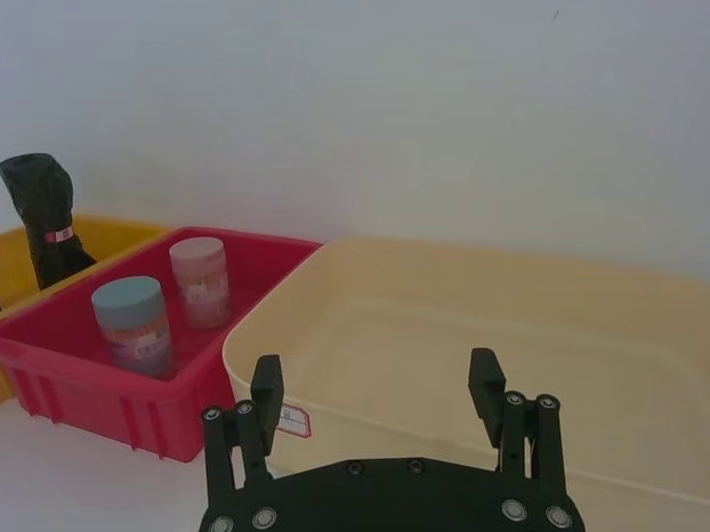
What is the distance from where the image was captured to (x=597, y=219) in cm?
38.3

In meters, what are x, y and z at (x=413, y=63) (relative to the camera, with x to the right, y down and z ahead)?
(0.050, -0.172, 0.380)

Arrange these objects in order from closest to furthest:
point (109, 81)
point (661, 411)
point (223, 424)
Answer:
1. point (223, 424)
2. point (661, 411)
3. point (109, 81)

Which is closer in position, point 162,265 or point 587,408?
point 587,408

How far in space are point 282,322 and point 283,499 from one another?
0.269 m

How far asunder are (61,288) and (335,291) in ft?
0.803

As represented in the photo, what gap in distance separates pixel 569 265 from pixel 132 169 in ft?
1.601

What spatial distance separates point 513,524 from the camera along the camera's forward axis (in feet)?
0.321

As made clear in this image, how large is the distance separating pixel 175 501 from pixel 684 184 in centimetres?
43.5

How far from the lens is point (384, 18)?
1.221 ft

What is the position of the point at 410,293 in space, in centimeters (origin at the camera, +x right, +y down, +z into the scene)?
(5.8, 2.9, 47.1)

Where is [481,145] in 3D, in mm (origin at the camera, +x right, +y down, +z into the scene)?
(110, -105, 391)

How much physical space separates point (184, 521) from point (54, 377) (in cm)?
12.6

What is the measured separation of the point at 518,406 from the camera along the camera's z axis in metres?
0.146

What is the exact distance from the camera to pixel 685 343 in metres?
0.381

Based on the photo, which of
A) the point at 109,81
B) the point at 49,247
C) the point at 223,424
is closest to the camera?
the point at 223,424

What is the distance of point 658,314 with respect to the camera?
387mm

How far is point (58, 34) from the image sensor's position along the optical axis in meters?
0.479

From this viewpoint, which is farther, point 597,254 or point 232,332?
point 597,254

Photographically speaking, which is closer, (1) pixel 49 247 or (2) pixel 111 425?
(2) pixel 111 425

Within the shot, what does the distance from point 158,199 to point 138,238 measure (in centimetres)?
5.5

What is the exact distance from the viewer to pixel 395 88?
395mm

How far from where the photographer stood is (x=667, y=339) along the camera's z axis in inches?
15.28
